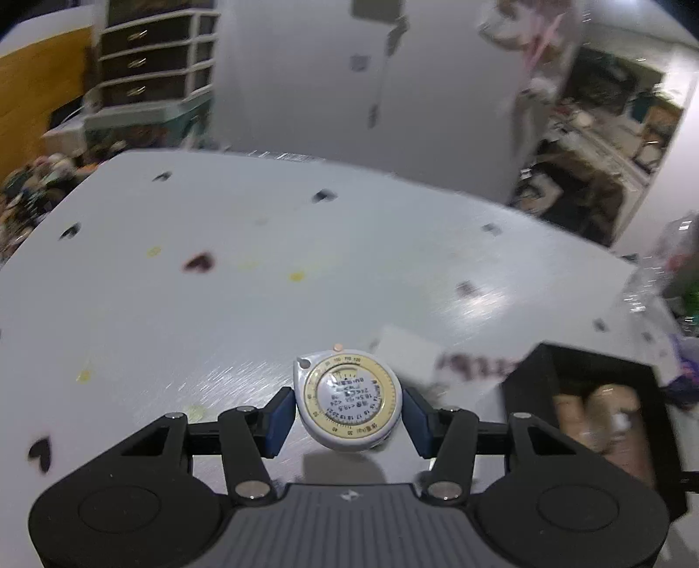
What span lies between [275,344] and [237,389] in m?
0.050

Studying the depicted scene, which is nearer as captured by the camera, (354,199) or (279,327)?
(279,327)

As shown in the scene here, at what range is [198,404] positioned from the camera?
0.697 feet

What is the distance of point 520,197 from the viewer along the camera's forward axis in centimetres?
102.4

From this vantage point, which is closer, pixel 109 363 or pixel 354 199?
pixel 109 363

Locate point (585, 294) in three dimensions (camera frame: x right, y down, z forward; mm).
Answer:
(364, -38, 405)

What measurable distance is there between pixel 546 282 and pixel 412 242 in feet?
0.676

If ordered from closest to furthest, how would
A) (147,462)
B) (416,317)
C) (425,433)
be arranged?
(147,462) < (425,433) < (416,317)

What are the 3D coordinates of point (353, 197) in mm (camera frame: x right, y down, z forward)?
(7, -168, 427)

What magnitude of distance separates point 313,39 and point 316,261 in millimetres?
863

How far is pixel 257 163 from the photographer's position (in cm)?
45.0

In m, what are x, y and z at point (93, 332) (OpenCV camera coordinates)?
(-0.226, 0.012, 0.224)

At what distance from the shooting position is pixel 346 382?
0.456ft

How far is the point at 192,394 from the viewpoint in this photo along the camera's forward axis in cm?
21.7

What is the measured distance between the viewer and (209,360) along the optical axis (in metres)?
0.237

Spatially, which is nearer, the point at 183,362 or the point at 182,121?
the point at 183,362

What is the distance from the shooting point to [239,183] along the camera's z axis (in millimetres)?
405

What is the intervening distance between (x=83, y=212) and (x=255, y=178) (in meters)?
0.258

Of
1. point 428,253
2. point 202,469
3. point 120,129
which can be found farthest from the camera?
point 120,129

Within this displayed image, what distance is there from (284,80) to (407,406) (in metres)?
1.060

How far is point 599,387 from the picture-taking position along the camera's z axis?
0.826 ft

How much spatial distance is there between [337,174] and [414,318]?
28.0 centimetres

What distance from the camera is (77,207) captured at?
12.78 inches
